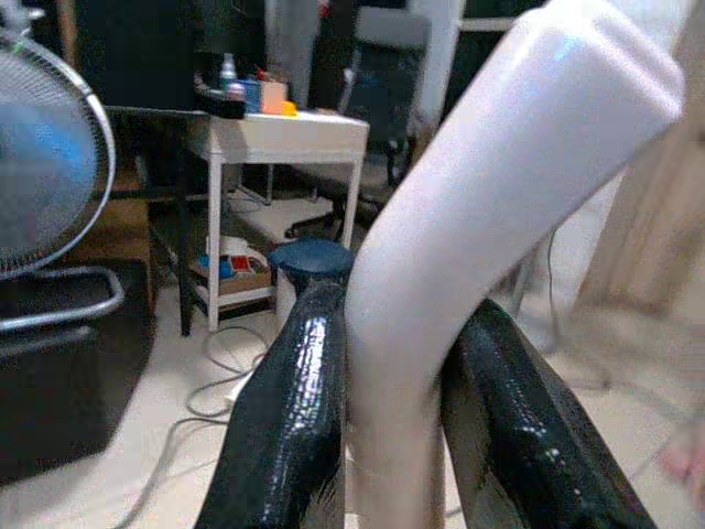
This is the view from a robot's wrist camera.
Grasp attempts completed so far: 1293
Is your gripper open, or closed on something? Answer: Closed on something
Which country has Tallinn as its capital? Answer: Tallinn is the capital of Estonia.
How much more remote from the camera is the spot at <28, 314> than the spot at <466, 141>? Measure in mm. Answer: 750
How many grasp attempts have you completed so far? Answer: I have completed 1293 grasp attempts so far.
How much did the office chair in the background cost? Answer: I can't tell what the chair cost from a photo.
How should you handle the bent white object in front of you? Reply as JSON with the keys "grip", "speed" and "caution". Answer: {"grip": "firm but not crushing", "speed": "slow", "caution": "keep its long ends from hitting nearby furniture"}
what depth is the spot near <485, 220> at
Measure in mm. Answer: 64
